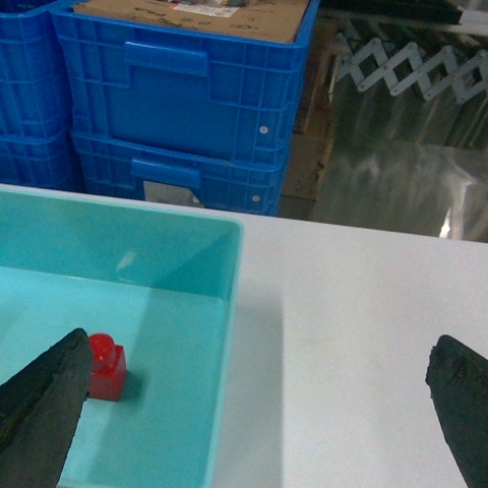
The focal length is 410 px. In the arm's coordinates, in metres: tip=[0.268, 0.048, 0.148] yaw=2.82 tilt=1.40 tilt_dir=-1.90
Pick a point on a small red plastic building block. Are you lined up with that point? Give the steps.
Small red plastic building block: pixel (108, 371)
Where the gripper would land if lowered straight down: below the image
Offset right in the image ≈ -0.087 m
Offset up in the image ≈ 0.121 m
Image right, in the arm's axes = (cos(yaw), sin(yaw)) = (cos(2.82), sin(2.82)) = (-0.949, 0.316)
Image up, in the arm's axes = (-sin(yaw), cos(yaw)) = (-0.316, -0.949)
Move = offset right × image right + offset up × image up = -0.087 × (-0.949, 0.316) + 0.121 × (-0.316, -0.949) = (0.044, -0.142) m
Goal = tip + move = (0.268, 0.048) + (0.044, -0.142) = (0.312, -0.094) m
Length of the move = √(0.044² + (-0.142)²) = 0.149 m
Lined up (within 0.02 m)? 0.149 ≥ 0.02, so no
